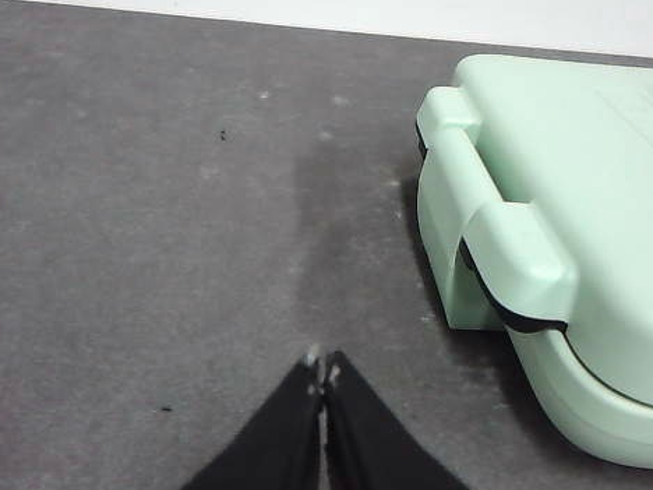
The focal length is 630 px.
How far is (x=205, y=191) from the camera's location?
1.268 feet

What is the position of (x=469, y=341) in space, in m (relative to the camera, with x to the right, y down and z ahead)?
(0.068, 0.046, 0.305)

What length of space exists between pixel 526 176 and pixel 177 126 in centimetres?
27.1

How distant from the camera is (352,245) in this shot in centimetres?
35.8

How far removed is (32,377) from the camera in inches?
10.13

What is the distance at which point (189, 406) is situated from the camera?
9.99 inches

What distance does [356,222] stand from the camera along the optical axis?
37.8cm

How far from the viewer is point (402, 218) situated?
38.6 cm

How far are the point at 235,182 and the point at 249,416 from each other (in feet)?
0.60

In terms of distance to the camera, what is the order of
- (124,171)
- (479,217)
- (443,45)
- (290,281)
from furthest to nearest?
1. (443,45)
2. (124,171)
3. (290,281)
4. (479,217)

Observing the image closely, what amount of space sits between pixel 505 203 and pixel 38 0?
0.58 meters

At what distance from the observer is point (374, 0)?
67.5 cm

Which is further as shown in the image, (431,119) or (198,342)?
(431,119)

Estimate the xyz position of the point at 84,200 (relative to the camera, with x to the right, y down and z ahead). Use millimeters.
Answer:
(-139, -26, 362)

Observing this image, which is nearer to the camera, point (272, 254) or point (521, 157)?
point (521, 157)

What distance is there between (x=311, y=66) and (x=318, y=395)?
509 millimetres

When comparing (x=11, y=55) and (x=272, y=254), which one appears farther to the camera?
(x=11, y=55)

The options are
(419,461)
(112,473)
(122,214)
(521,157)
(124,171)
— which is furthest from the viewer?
(124,171)

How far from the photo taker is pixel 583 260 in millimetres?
224

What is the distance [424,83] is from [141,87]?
0.25m

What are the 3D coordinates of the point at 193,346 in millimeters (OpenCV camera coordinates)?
(-59, 45, 280)

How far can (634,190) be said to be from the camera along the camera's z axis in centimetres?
25.8

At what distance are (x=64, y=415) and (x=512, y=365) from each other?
0.19m
